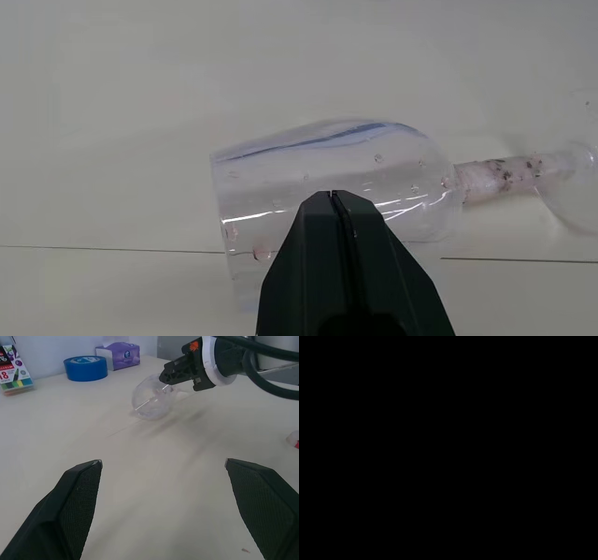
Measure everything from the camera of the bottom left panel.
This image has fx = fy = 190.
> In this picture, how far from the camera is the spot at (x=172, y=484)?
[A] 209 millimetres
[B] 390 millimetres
A
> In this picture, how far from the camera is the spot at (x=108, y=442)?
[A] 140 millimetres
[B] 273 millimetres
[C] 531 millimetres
B
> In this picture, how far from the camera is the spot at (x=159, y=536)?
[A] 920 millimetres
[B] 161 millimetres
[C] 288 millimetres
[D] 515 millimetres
B
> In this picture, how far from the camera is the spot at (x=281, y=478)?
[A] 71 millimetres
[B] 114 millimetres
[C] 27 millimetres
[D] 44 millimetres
A
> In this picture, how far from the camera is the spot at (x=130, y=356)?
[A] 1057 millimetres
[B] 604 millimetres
B
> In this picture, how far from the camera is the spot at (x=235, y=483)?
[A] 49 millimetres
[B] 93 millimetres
B
